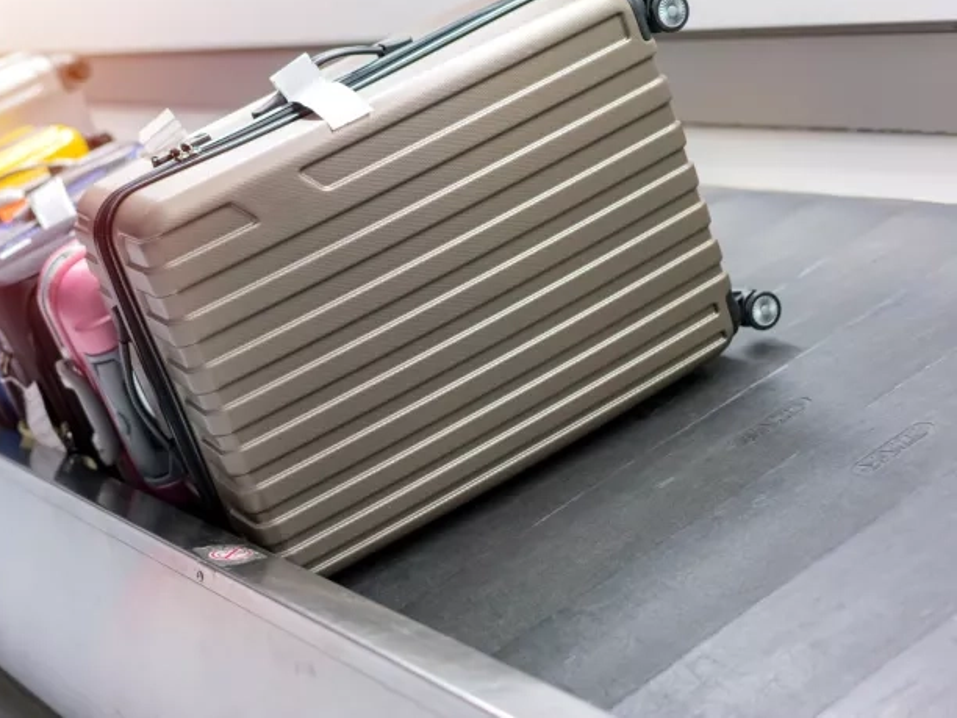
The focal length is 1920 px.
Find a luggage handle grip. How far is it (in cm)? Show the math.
Position in the image: (335, 57)
Opposite edges: (254, 110), (412, 36)
Span in pixels = √((412 − 254)² + (110 − 36)²) = 174 px
True span ≈ 21.9 cm
Distance = focal length × true span ÷ span in pixels = 1920 × 21.9 ÷ 174 = 241.7 cm
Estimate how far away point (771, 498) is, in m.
2.293
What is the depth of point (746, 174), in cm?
314.0
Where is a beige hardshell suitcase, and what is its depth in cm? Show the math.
Position in the image: (422, 269)
Opposite edges: (155, 415), (681, 133)
Span in pixels = √((681 − 155)² + (415 − 133)²) = 597 px
True span ≈ 72.8 cm
Distance = focal length × true span ÷ span in pixels = 1920 × 72.8 ÷ 597 = 234.1 cm
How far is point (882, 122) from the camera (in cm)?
292.5
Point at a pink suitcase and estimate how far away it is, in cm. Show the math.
Position in the image: (105, 376)
Opposite edges: (52, 254), (168, 498)
Span in pixels = √((168 − 52)² + (498 − 254)²) = 270 px
True span ≈ 35.3 cm
Distance = focal length × true span ÷ span in pixels = 1920 × 35.3 ÷ 270 = 251.0 cm
